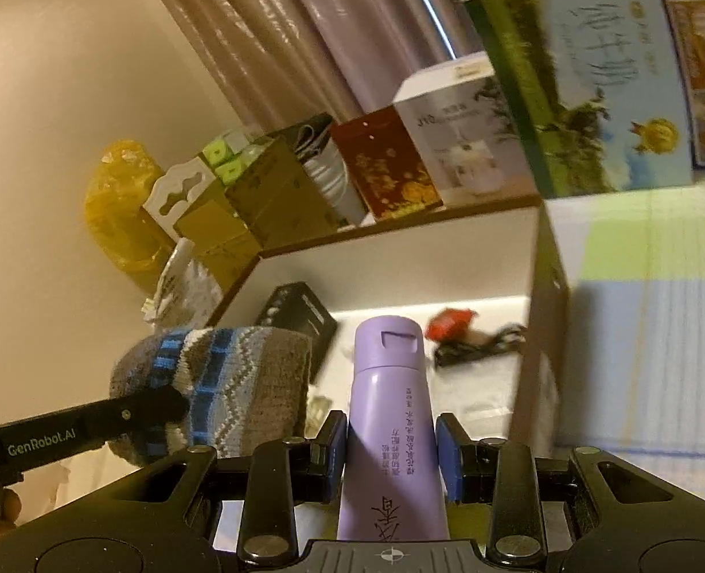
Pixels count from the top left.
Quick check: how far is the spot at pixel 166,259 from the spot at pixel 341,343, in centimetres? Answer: 116.1 cm
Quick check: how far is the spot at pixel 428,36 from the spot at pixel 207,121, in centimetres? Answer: 107.2 cm
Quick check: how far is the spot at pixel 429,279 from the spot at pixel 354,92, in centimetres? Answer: 129.5 cm
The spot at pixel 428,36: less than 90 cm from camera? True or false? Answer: false
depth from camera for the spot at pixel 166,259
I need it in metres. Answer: 1.438 m
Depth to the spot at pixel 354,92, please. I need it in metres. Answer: 1.501 m
